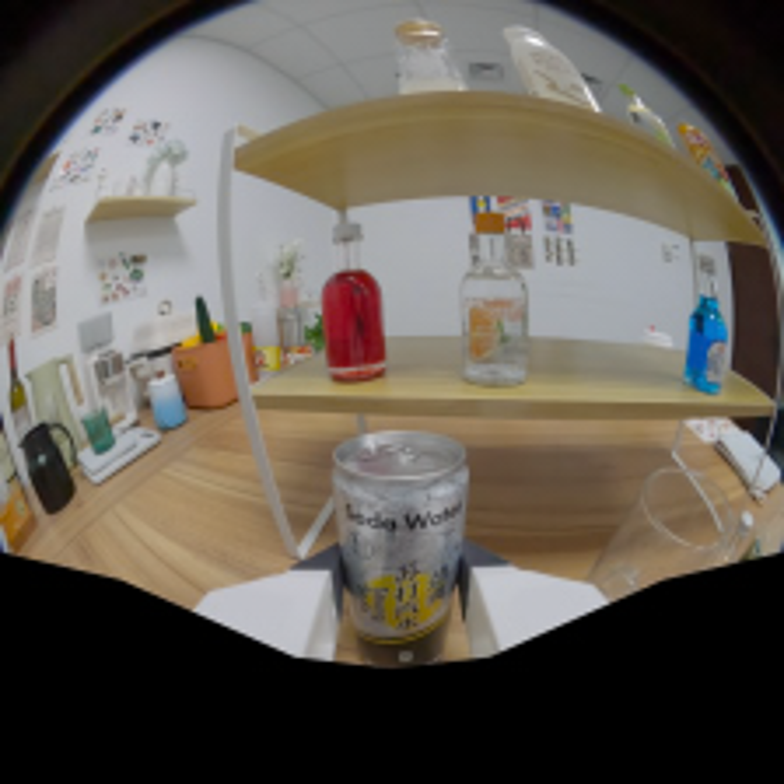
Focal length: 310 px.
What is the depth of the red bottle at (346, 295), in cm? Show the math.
Physical span: about 3.4 cm
Endpoints: (323, 295), (379, 295)
Span in the image = 379 - 323 = 56 px
Depth = focal length * physical span / span in the image = 310 * 3.4 / 56 = 18.8 cm
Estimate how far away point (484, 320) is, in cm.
15.1
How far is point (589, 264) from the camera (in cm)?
154.4
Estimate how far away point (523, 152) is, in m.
0.144
